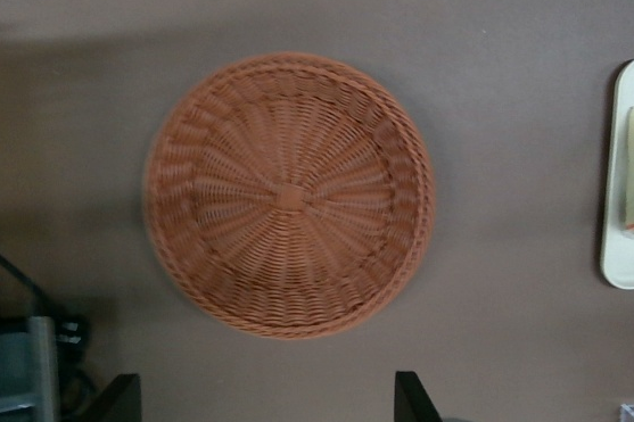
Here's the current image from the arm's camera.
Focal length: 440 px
Query: Do you know how wide the round reddish-brown basket is?
Result: 0.289 metres, roughly.
